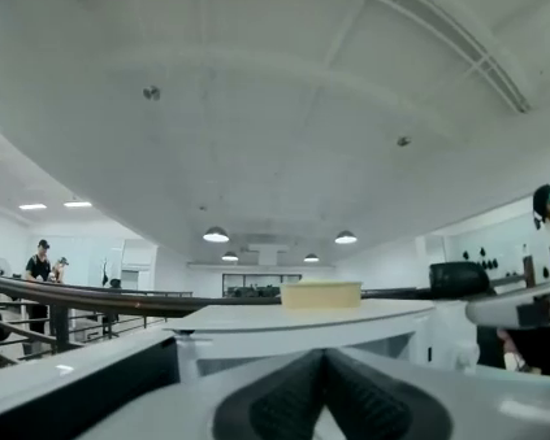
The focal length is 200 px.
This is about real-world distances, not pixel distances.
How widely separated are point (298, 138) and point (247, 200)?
2.128 m

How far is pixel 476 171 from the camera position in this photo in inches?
84.78

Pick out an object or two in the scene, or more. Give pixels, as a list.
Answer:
- microwave (284, 326)

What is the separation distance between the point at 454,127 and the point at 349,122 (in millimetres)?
1822

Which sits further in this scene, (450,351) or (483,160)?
(483,160)

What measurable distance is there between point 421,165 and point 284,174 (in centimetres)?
277.6

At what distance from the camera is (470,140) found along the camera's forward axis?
228.0 cm

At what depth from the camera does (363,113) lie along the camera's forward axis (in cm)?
255.9

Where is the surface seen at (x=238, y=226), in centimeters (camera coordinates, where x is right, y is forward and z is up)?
(-109.0, 595.8, -18.2)

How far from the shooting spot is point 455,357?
170mm

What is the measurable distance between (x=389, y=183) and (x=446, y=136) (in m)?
1.575

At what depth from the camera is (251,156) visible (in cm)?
358.0

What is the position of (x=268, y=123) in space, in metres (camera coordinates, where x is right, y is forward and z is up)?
(-0.133, 2.946, 1.465)

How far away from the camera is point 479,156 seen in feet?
6.949

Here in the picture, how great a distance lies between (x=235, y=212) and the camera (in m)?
5.282

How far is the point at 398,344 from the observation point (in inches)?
9.22

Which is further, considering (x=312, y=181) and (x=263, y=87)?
(x=312, y=181)

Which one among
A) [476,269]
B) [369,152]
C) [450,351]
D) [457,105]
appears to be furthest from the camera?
[369,152]
